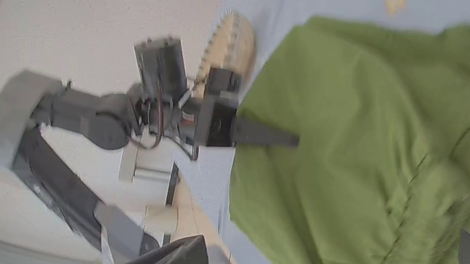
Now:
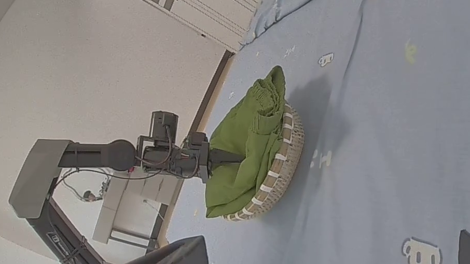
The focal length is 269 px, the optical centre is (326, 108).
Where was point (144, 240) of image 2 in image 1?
[167, 175]
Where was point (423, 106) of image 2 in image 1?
[323, 7]
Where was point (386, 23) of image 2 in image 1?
out of view
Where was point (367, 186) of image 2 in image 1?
hidden
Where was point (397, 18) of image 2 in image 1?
out of view
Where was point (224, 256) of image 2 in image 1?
[206, 155]
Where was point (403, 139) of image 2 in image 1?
hidden
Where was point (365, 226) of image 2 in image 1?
hidden
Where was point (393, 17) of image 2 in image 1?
out of view
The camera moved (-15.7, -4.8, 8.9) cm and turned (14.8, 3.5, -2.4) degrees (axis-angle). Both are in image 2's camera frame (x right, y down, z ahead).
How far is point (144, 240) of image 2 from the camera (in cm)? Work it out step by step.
In image 1: (167, 175)
Lens distortion: too large to triangulate
Depth ≈ 265.8 cm
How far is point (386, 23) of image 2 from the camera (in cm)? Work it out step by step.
In image 1: out of view, so can't triangulate
Depth ≈ 49.5 cm
